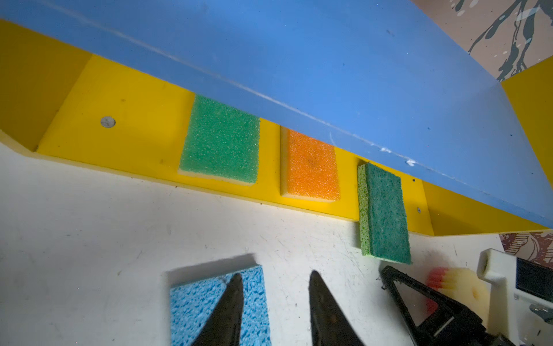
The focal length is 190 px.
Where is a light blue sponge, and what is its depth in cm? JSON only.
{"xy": [203, 308], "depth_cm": 15.0}
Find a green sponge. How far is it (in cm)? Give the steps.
Position in the image: (221, 139)
Endpoints: (187, 132), (258, 149)
Size in pixels = sqrt((258 - 187)^2 + (149 - 132)^2) = 73 px
Physical size: about 6.6 cm
Distance = focal length * physical size / size in pixels = 190 * 6.6 / 73 = 17.2 cm
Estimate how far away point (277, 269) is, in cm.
20.1
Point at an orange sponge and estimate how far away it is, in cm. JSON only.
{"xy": [312, 166], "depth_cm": 22.2}
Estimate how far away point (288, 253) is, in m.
0.211
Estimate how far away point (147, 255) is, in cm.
15.7
